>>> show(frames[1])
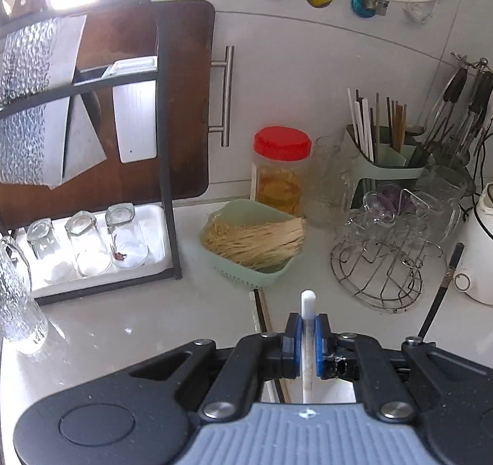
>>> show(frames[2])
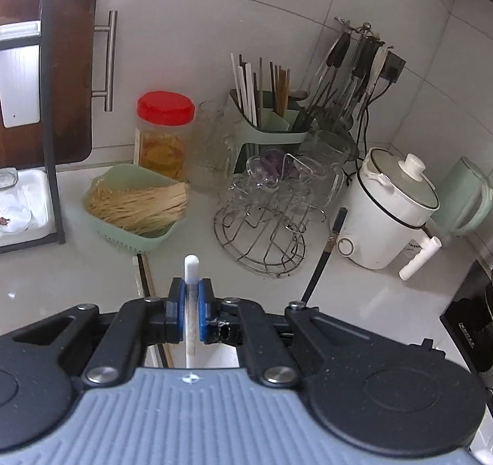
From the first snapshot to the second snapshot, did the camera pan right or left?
Right
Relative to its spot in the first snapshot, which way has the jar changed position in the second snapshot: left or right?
Left
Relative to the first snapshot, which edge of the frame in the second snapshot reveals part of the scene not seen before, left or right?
Right
